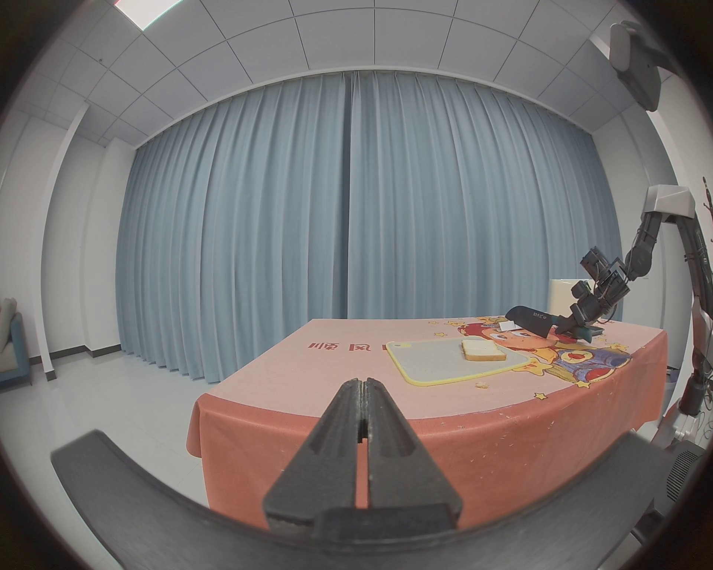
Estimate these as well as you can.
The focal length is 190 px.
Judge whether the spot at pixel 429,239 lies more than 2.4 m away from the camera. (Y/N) N
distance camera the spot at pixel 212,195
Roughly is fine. I'd say 1.3 m.
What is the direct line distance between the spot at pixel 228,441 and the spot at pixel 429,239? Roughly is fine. They're about 1.3 m apart.
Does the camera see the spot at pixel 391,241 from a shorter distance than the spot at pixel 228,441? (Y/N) N
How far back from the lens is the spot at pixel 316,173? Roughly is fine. The depth is 1.3 m.
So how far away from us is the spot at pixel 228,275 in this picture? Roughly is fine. The camera is 1.3 m from the spot at pixel 228,275.
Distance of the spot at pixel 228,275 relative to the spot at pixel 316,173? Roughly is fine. approx 1.0 m
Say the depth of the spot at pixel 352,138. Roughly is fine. The camera is 1.2 m from the spot at pixel 352,138.
